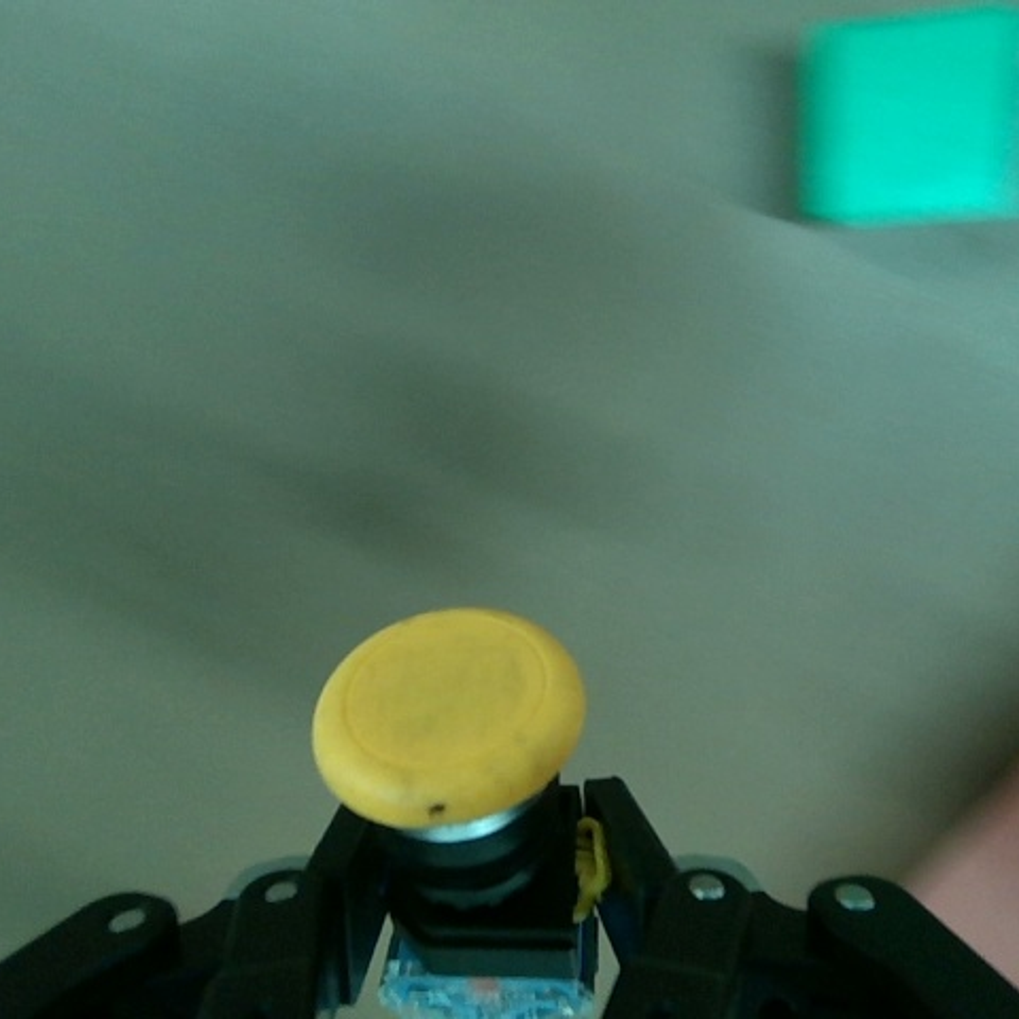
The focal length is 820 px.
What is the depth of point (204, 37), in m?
0.289
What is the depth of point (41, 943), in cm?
10.4
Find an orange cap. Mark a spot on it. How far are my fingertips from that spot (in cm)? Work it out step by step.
Where the fingertips would meet: pixel (494, 811), depth ≈ 16.4 cm
Orange cap: pixel (451, 714), depth ≈ 12.8 cm
Ahead = object depth - fingertip depth = 12.8 - 16.4 = -3.6 cm
Right of the fingertips ≈ -0.4 cm
Down from the fingertips ≈ -2.8 cm
Straight-line distance = √(ahead² + right² + down²) = √((-3.6)² + (-0.4)² + (-2.8)²) = 4.6 cm
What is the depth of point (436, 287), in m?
0.303
